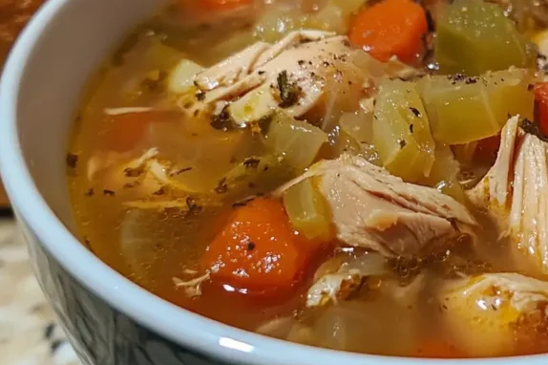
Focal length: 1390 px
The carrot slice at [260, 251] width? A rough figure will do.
2 cm
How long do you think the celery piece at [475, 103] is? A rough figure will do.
2 cm
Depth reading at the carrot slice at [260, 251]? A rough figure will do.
24 cm
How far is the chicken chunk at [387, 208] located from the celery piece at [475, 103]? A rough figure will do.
3 cm
